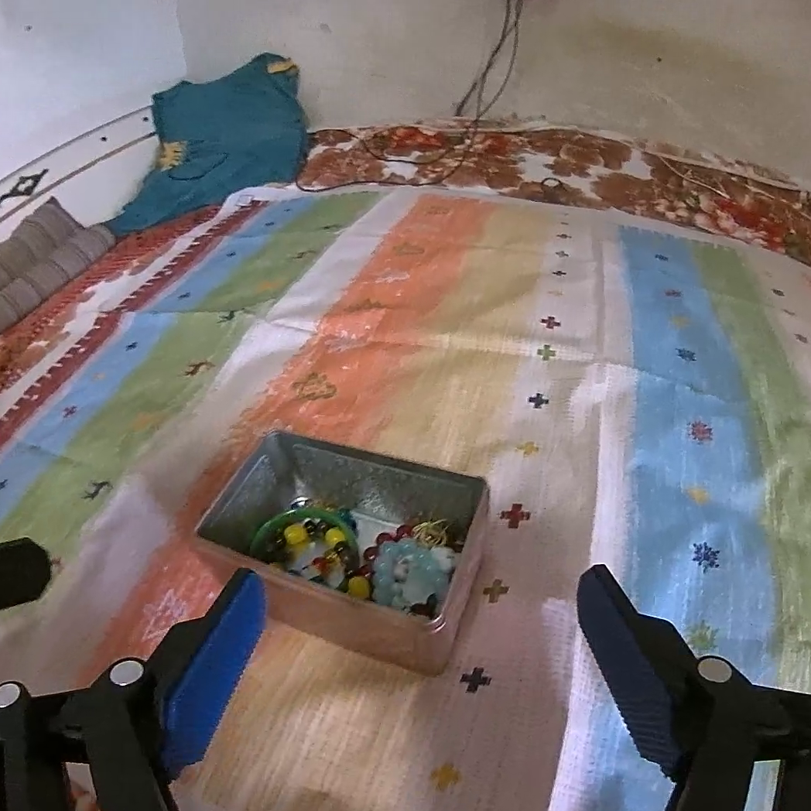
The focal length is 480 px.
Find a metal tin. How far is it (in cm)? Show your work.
Location: (290, 467)
Edges: (310, 633), (370, 453)
Apparent size = √((370 − 310)² + (633 − 453)²) = 190 px
Physical size ≈ 10.8 cm
Distance from the camera = focal length × physical size ÷ apparent size = 480 × 10.8 ÷ 190 = 27.3 cm
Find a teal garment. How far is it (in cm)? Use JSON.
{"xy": [243, 131], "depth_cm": 82.2}
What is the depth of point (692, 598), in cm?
25.6
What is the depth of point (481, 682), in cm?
23.1
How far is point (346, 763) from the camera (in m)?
0.199
